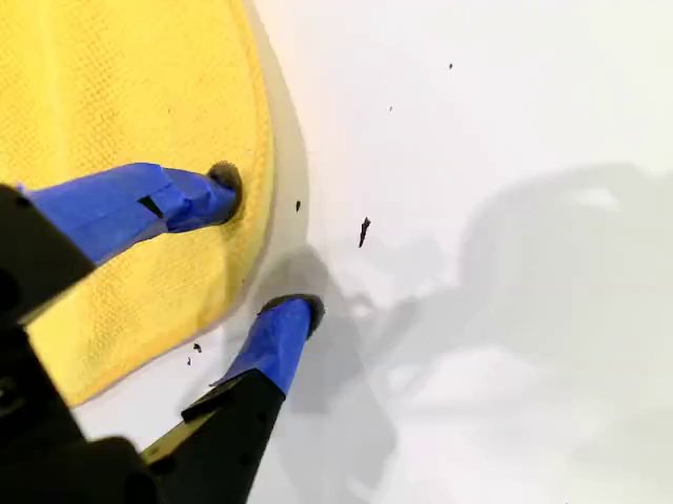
i need the depth for the spot at pixel (x=533, y=38)
(in cm) No need to be exact. Write numbers in words. Thirteen centimetres
How far away does the towel located at (x=117, y=96) sit from the point where this was shot, in cm? No need to be exact. Write numbers in words. Eighteen centimetres
How far away from the viewer does the spot at pixel (x=312, y=246) sit, in cm? No need to be exact. Write numbers in words. Sixteen centimetres
What distance separates the spot at pixel (x=259, y=408) from the camera, in cm? No need to be exact. Write numbers in words. Nine centimetres
which is nearer, the spot at pixel (x=538, y=22) or the spot at pixel (x=83, y=90) The spot at pixel (x=538, y=22)
Not the pixel distance, the real one: how far is the towel located at (x=117, y=96) from the spot at pixel (x=571, y=460), in cm? No need to be exact. Write numbers in words. Twenty centimetres
